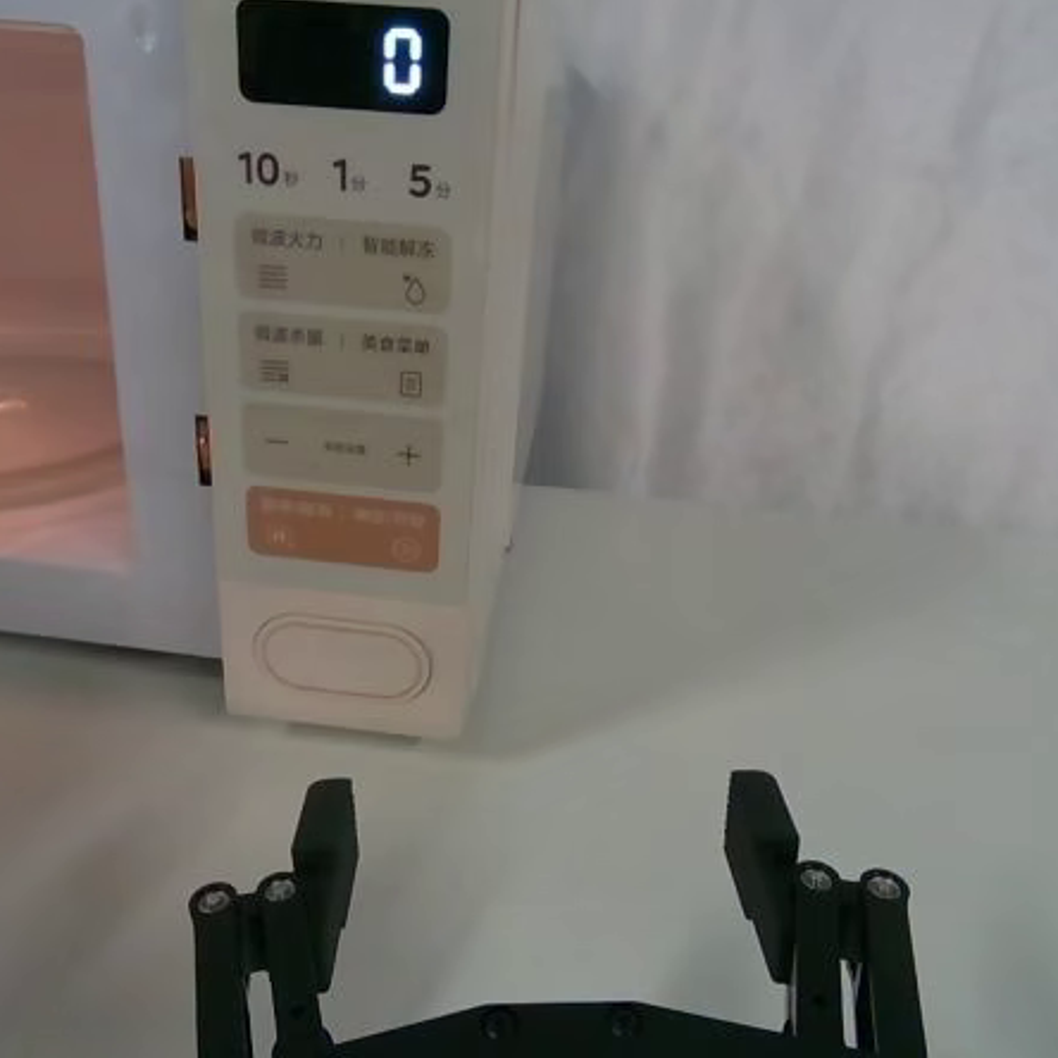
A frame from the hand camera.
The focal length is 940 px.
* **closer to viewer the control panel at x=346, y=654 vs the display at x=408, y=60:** The display
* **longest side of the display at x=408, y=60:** 2.0 inches
